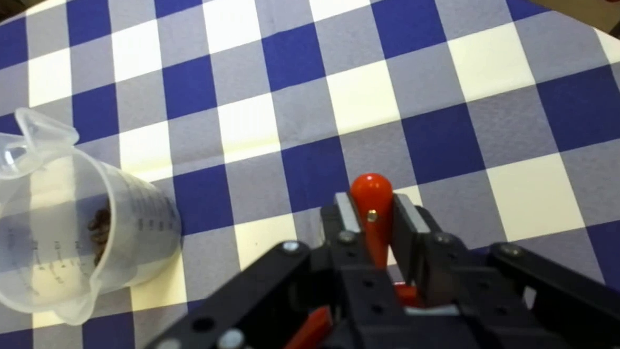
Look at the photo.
depth from camera for the spoon @ (371, 198)
Answer in centimeters. Just the number.
17.3
What depth does the camera see point (430, 220) at? Answer in centimeters. Just the number.
14.6
Tell me if point (157, 101) is farther away than point (384, 208). (Y/N)
Y.
Depth to point (555, 212), please. Answer in centimeters. Just the number.
22.6
Taking depth into account, what's the distance between point (555, 212) and the spoon @ (371, 198)? Answer in centimeters. Just the number.
12.5
I'd like to know the distance between point (157, 101) and point (40, 223). Answer in centimeters. Just the number.
11.6
